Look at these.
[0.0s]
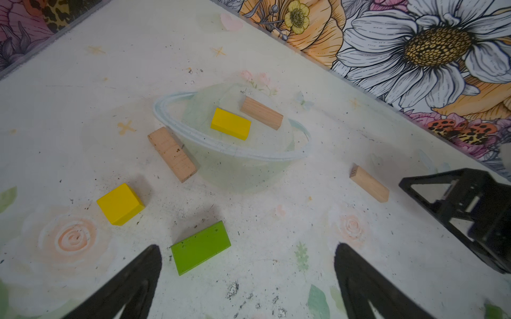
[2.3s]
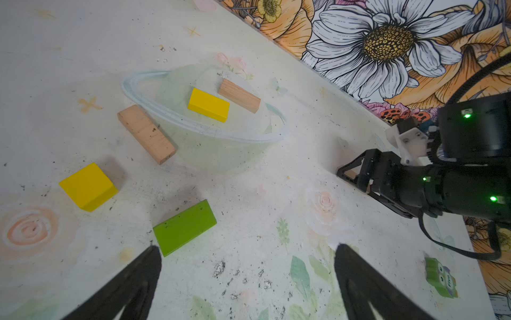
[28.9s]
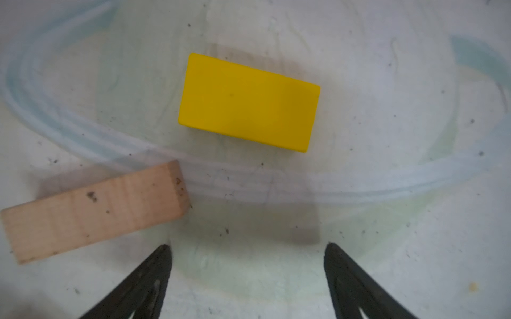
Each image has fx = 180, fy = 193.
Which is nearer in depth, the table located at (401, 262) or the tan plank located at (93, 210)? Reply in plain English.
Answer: Of the table located at (401, 262) and the tan plank located at (93, 210), the lower depth value goes to the tan plank.
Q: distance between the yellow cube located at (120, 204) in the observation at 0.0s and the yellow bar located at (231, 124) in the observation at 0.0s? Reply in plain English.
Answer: Measured in 3D, the distance from the yellow cube located at (120, 204) in the observation at 0.0s to the yellow bar located at (231, 124) in the observation at 0.0s is 17.2 centimeters.
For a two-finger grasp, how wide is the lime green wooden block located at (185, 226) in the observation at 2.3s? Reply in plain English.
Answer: The width across the lime green wooden block located at (185, 226) in the observation at 2.3s works out to 3.0 centimeters.
